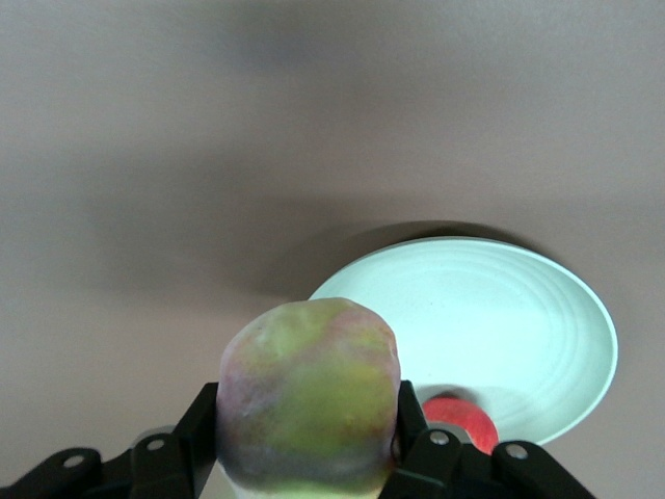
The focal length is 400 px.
Taking 110 millimetres as the threshold, is the mint green plate located at (489, 312) beyond it from the camera?
Yes

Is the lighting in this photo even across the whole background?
No, soft, dark shadows fall across parts of the plain background.

what is distance of the spot at pixel (594, 252) to the camera
Answer in millimeters. Answer in a sentence.
The distance from the camera to the spot at pixel (594, 252) is 242 millimetres.

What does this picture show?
It shows a black gripper with a green and reddish fruit between its fingers, near a pale plate and a partly hidden red object on a plain surface.

How far is it from the mint green plate located at (489, 312) over to the spot at pixel (338, 283) (millimeters)? Answer in a sentence.
In the real scene, the mint green plate located at (489, 312) and the spot at pixel (338, 283) are separated by 105 millimetres, point to point.

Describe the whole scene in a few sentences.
A black gripper at the bottom of the view is around a mango-like fruit with mottled green and purplish-red skin. Behind it, a pale mint-coloured plate rests on a plain greyish-beige surface, with a rounded red object partly visible near its lower edge. Soft shadows spread over the surface.

Work out how far the spot at pixel (534, 25) is from the spot at pixel (623, 53). Answer in millimeters. Answer in a sentence.
Measured point to point, the spot at pixel (534, 25) and the spot at pixel (623, 53) are 44 millimetres apart.

